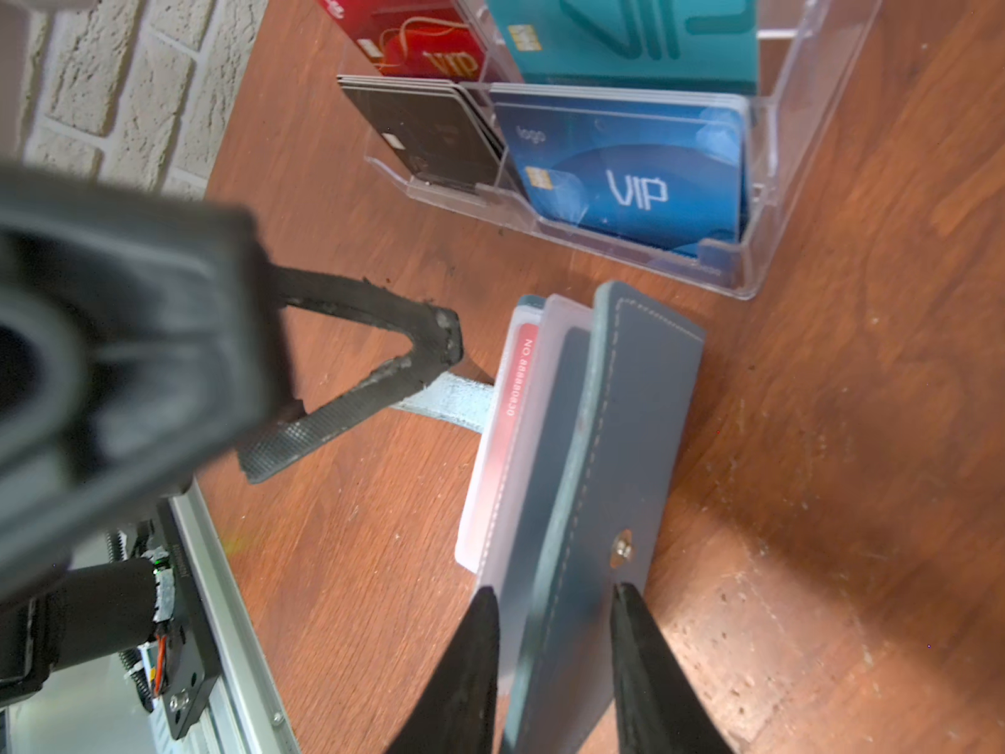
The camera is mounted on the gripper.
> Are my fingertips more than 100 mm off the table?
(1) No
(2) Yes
(1)
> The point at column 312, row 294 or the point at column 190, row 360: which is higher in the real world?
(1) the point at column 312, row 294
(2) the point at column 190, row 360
(2)
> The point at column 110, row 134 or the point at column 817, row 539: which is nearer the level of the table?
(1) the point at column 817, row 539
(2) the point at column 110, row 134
(1)
